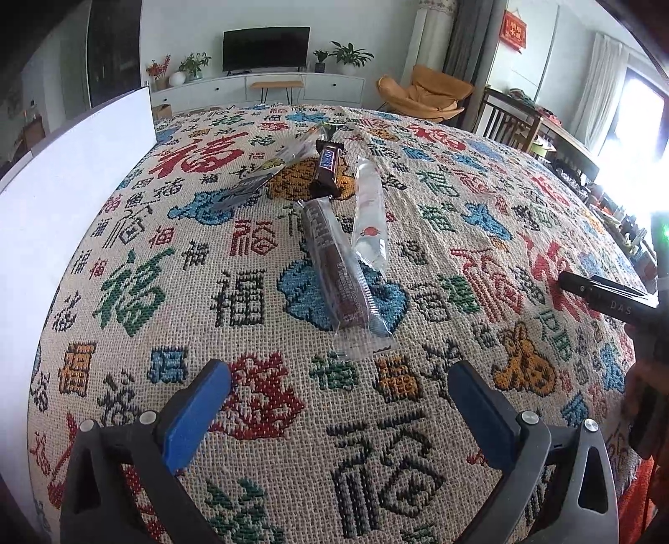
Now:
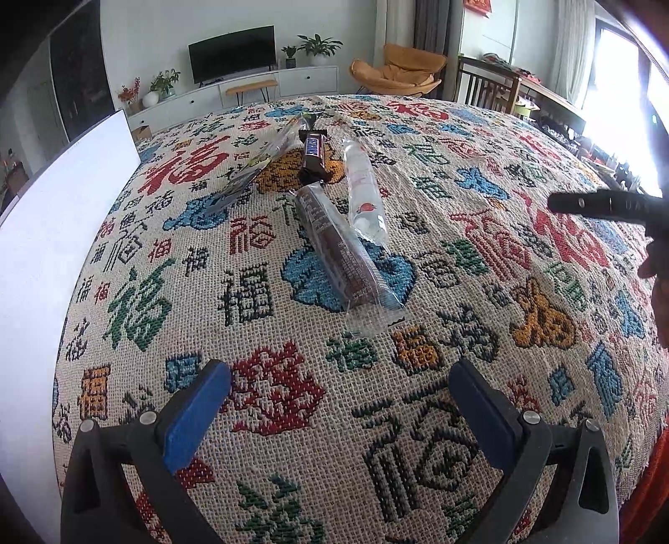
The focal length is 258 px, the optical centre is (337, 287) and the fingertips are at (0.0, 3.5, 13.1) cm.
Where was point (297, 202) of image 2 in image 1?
[303, 213]
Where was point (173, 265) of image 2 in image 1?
[172, 255]
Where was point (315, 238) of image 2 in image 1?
[316, 253]
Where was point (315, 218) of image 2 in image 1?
[319, 234]
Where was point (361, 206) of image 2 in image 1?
[366, 229]
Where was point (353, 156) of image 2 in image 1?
[366, 176]
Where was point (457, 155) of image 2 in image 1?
[468, 189]
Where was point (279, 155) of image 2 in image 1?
[293, 161]
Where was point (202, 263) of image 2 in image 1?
[201, 259]
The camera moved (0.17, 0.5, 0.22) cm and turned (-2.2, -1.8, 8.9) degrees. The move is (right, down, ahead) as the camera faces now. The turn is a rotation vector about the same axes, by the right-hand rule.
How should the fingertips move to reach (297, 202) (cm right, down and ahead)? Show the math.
In image 1: (303, 213)
Lens distortion: small
Without the rotation = (303, 213) rotated by (2.2, 1.8, -8.9) degrees = (299, 208)
Disparity in y = 208 - 202 = 6 px, too small to triangulate
Depth ≈ 16.6 cm
Right of the camera ≈ -2.7 cm
Down from the camera ≈ -5.8 cm
From the fingertips = (right, down, depth) - fingertips = (-2.7, -5.8, 16.6) - (0.0, 3.5, 13.1) = (-2.7, -9.3, 3.5) cm
Would the fingertips close on that exact spot? no
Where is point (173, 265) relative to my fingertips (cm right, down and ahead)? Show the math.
In image 1: (172, 255)
Lens distortion: too large to triangulate
Depth ≈ 14.9 cm
Right of the camera ≈ -11.2 cm
Down from the camera ≈ -1.6 cm
From the fingertips = (right, down, depth) - fingertips = (-11.2, -1.6, 14.9) - (0.0, 3.5, 13.1) = (-11.2, -5.1, 1.8) cm
Would the fingertips close on that exact spot? no
